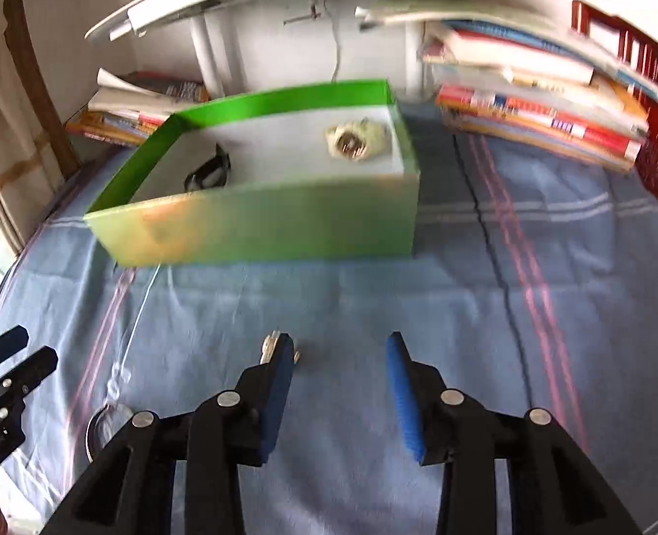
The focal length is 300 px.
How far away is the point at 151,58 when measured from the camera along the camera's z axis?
0.428m

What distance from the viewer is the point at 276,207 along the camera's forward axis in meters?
0.186

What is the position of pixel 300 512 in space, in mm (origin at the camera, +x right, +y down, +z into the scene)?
(-17, 129, 120)

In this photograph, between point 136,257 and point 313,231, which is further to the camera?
point 136,257

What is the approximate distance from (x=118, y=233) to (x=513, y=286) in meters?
0.317

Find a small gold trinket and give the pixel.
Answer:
[270, 346]

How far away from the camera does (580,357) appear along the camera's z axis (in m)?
0.145

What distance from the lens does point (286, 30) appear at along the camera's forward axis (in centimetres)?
40.5

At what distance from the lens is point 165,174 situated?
12.22 inches

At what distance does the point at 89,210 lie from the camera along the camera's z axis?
0.664 feet

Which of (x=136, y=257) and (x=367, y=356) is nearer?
(x=367, y=356)

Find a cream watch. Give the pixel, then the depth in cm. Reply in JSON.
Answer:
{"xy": [357, 138], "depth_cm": 28.1}

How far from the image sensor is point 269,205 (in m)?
0.184

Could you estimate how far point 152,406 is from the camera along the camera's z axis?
16.6 centimetres

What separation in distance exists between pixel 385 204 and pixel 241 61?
0.490m

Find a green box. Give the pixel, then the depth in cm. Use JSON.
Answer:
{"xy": [267, 226], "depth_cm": 19.9}

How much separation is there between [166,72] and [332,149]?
470mm

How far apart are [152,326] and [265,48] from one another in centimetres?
49.8

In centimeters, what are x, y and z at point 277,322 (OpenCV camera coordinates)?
(-3.4, 3.7, 19.9)

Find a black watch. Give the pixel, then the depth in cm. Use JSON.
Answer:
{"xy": [210, 171], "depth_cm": 30.7}

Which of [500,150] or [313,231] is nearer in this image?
[313,231]
